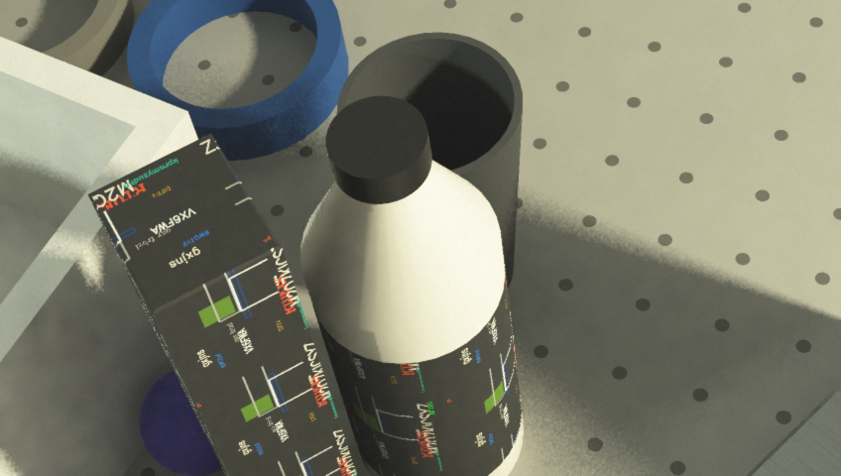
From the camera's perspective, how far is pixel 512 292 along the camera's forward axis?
664 mm

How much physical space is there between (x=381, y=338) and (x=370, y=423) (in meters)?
0.070

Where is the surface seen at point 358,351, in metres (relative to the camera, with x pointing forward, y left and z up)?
(0.520, 0.020, -0.036)

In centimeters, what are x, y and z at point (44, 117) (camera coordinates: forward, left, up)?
(61.3, 14.3, 4.6)

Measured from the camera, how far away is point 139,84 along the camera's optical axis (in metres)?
0.714

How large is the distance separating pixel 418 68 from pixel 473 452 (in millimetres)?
144

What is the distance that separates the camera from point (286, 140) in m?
0.712

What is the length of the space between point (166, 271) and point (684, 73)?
34.6 centimetres

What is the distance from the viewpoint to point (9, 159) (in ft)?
2.184

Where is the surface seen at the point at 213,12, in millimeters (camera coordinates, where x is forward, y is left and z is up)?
(758, 97, 106)

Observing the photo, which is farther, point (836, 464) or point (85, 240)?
point (836, 464)

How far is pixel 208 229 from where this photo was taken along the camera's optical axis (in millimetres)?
440

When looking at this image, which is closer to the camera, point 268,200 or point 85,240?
point 85,240

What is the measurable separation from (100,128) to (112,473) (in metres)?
0.136

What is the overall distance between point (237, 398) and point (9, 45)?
0.200m

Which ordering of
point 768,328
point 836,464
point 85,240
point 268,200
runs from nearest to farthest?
point 85,240
point 836,464
point 768,328
point 268,200

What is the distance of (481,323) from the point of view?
0.520m

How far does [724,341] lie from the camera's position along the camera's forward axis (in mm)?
641

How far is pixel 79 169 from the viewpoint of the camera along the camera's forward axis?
0.636 meters

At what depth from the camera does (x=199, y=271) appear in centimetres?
43.3

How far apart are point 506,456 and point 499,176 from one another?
0.108 m

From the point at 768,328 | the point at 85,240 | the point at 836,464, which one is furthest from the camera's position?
the point at 768,328
